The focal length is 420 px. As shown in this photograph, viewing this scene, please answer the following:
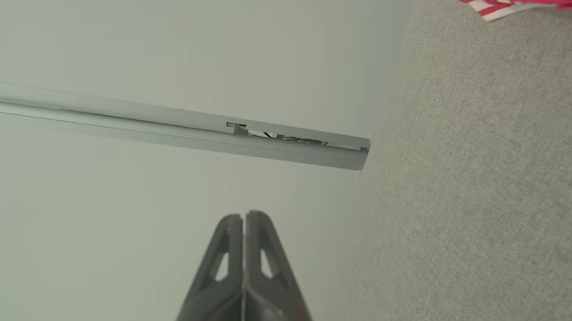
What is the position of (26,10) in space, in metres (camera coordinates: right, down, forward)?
(-0.419, -0.244, 0.632)

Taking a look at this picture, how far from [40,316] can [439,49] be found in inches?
38.19

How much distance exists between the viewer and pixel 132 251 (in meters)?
0.827

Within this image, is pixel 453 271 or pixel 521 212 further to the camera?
pixel 453 271

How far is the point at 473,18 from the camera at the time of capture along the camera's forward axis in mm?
283

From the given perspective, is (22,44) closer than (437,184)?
No

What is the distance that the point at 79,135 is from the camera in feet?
2.383

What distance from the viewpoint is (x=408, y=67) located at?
38.1 cm

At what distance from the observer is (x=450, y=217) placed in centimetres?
26.1

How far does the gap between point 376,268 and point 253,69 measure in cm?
45.3

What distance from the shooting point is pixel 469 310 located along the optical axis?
0.227 metres

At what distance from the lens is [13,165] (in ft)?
2.406

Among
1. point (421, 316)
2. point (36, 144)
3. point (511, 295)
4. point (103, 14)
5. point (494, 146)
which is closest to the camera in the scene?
point (511, 295)

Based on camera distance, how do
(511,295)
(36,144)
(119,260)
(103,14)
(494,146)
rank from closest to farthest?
(511,295)
(494,146)
(103,14)
(36,144)
(119,260)

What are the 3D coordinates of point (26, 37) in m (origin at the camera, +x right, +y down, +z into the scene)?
(-0.430, -0.206, 0.648)

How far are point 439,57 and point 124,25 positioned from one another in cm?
52.5

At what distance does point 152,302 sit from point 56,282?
0.701 ft

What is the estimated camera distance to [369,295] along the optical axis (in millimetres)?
353

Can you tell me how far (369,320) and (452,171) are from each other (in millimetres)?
149

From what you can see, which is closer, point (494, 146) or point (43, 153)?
point (494, 146)

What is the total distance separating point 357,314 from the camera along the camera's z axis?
371mm

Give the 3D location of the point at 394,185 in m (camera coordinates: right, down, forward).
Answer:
(0.086, 0.020, 0.350)

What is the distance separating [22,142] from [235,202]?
416 mm
